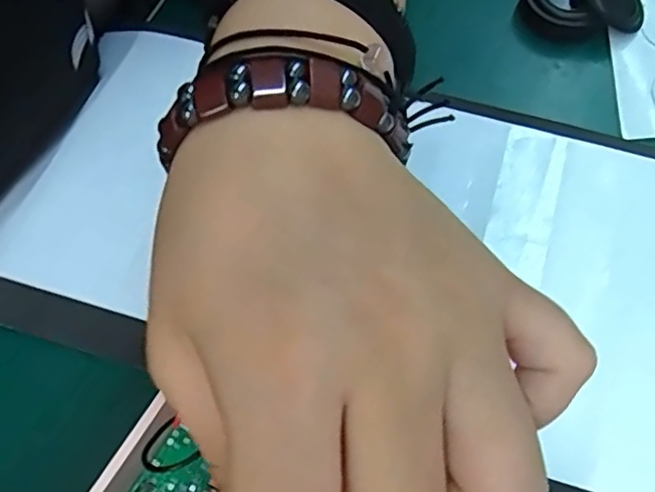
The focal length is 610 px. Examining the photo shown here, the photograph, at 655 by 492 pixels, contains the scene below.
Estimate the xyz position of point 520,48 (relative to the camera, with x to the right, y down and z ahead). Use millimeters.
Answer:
(87, -89, 264)

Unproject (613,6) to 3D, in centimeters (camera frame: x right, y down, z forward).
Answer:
(12.5, -10.4, 24.9)

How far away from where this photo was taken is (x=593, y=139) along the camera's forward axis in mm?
238

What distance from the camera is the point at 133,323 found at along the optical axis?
0.232 meters

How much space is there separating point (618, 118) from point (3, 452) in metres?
0.265

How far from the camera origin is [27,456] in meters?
0.241

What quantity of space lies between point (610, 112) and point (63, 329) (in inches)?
8.95

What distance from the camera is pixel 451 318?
12.0 cm

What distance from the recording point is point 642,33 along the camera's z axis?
25.3 centimetres

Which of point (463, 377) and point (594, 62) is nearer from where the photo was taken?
point (463, 377)

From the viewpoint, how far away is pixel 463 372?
117 mm

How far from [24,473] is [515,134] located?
0.733ft

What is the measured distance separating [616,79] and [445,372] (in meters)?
0.190

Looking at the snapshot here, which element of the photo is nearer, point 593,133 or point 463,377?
point 463,377

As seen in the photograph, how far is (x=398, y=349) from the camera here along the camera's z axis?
0.113m

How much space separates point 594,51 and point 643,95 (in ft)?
0.099

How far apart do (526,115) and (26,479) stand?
0.232m

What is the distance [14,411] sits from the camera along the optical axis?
0.797 feet

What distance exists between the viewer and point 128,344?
0.231 meters

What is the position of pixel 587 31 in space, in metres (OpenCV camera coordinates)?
(0.114, -0.094, 0.252)
